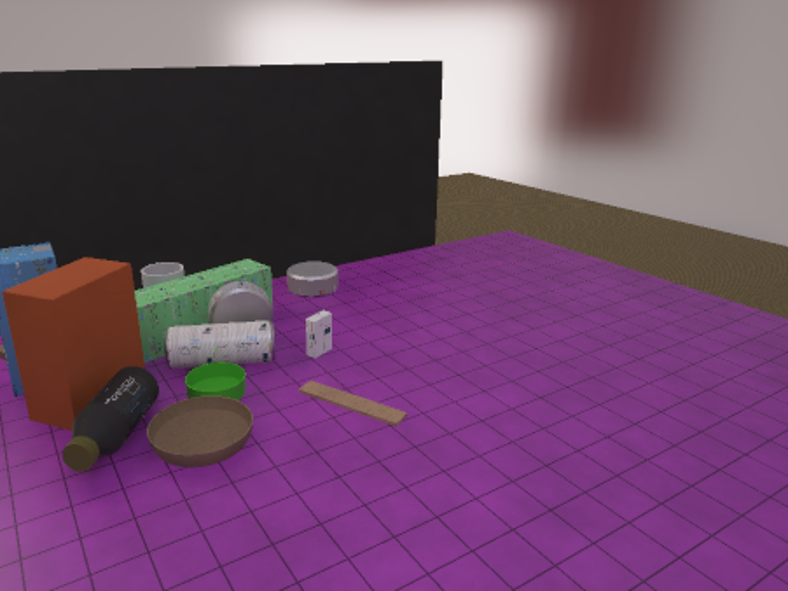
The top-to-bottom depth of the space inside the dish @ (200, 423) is 0.5 inches.
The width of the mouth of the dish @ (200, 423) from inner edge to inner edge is 4.1 inches.
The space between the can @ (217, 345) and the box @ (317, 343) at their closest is 1.6 inches.
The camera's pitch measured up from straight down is 68 degrees.
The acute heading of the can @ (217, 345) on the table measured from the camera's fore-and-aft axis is 77 degrees.
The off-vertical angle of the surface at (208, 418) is 89 degrees.
